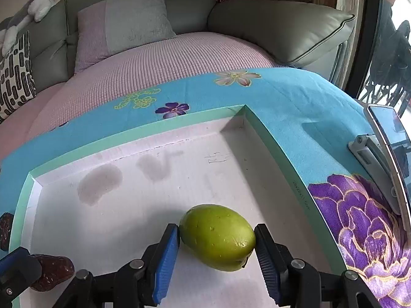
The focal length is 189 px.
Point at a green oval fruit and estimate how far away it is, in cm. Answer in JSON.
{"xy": [217, 238], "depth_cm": 9.9}
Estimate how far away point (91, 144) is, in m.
0.169
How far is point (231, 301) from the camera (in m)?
0.109
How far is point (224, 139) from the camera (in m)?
0.198
